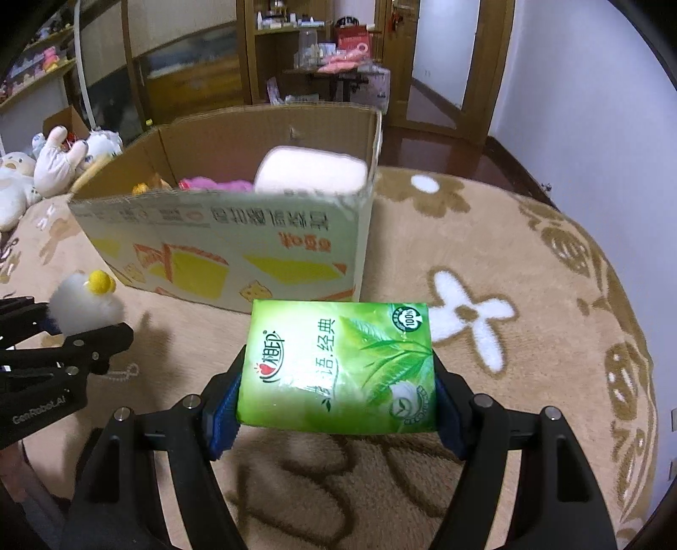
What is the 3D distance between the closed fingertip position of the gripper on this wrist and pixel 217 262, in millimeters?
87

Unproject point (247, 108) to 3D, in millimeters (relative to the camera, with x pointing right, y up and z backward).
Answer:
(-83, 159, -193)

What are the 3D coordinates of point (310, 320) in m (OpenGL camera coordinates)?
(-0.010, -0.015, -0.098)

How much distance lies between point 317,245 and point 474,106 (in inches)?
78.30

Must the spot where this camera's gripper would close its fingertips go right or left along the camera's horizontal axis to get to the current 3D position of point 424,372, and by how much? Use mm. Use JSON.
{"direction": "right", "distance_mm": 31}

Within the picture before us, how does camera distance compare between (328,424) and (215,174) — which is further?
(215,174)

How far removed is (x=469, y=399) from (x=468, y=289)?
145 mm

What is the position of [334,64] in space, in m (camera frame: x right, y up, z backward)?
(-0.012, 0.807, -0.726)

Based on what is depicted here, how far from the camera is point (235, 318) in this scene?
18.9 cm

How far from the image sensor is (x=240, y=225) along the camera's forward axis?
11.6cm

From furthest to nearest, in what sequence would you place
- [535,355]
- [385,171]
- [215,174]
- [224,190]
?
[385,171] → [215,174] → [535,355] → [224,190]

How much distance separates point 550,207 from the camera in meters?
0.293

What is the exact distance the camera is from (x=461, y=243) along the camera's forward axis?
232 mm

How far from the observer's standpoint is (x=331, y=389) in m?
0.084

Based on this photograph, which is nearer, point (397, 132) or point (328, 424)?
point (328, 424)

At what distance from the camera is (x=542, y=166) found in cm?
104.0

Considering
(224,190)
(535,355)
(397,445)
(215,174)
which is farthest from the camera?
(215,174)

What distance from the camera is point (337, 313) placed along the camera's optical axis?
3.91 inches

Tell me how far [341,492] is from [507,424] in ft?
0.357

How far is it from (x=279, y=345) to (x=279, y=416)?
0.027m

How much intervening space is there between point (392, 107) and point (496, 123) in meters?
0.807

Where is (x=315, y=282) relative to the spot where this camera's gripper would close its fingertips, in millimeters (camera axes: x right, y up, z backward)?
(-13, 36, -15)

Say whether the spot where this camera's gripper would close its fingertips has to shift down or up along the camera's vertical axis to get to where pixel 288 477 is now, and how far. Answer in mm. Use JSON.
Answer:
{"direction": "down", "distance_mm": 79}

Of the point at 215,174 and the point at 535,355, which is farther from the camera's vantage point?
the point at 215,174

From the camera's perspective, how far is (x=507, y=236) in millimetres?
240

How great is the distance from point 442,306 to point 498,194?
0.219 meters

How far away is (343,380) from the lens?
0.086 metres
